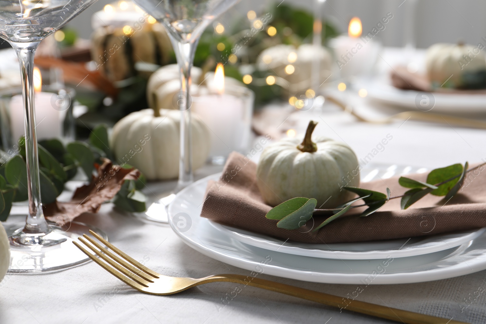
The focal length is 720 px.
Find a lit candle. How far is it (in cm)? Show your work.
Pixel: (222, 116)
Opposite edges: (218, 64), (229, 153)
Apparent size = sqrt((229 - 218)**2 + (153 - 64)**2) = 90 px
Real size ~ 9.1 cm
Depth = focal length * real size / apparent size = 720 * 9.1 / 90 = 72.8 cm
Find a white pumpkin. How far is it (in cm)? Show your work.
Pixel: (308, 170)
Opposite edges: (256, 171), (358, 170)
Apparent size = sqrt((358 - 256)**2 + (171 - 170)**2) = 102 px
Real size ~ 7.5 cm
Depth = focal length * real size / apparent size = 720 * 7.5 / 102 = 52.9 cm
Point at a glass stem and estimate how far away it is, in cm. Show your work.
Pixel: (31, 139)
Opposite edges: (25, 43), (37, 233)
Apparent size = sqrt((37 - 25)**2 + (233 - 43)**2) = 190 px
Real size ~ 13.0 cm
Depth = focal length * real size / apparent size = 720 * 13.0 / 190 = 49.3 cm
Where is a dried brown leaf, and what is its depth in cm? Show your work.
Pixel: (91, 193)
Opposite edges: (48, 219), (132, 168)
Apparent size = sqrt((132 - 48)**2 + (219 - 168)**2) = 98 px
Real size ~ 7.9 cm
Depth = focal length * real size / apparent size = 720 * 7.9 / 98 = 58.0 cm
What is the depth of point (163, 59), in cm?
93.3
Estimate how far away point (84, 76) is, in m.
0.80
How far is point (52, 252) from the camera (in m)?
0.49
